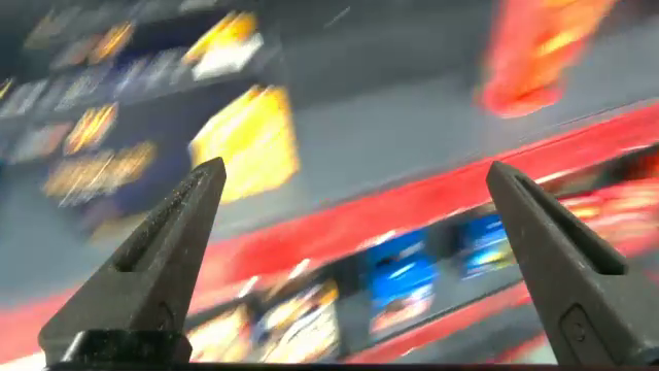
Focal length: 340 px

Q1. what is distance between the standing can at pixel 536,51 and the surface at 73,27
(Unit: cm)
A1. 37.5

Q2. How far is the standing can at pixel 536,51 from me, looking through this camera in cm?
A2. 27.9

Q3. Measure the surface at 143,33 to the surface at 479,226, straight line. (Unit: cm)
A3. 56.2

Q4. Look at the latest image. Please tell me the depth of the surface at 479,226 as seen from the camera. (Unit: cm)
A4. 59.6

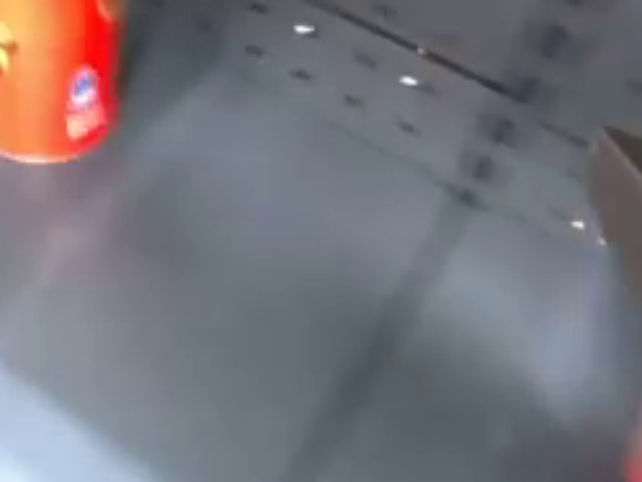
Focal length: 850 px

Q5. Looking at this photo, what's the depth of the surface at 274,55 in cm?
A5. 39.1

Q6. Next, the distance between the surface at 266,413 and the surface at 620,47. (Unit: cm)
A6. 18.0

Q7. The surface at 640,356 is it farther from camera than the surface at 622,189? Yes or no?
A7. yes

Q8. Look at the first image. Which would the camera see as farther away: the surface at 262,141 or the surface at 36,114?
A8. surface at 262,141

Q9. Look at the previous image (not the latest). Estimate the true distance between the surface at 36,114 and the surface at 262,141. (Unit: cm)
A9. 12.4

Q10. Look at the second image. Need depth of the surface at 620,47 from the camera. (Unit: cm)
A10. 30.3

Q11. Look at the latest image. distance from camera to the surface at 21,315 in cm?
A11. 31.6

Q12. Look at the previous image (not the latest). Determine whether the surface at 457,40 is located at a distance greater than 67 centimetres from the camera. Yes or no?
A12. no

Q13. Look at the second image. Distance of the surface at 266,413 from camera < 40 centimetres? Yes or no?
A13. yes

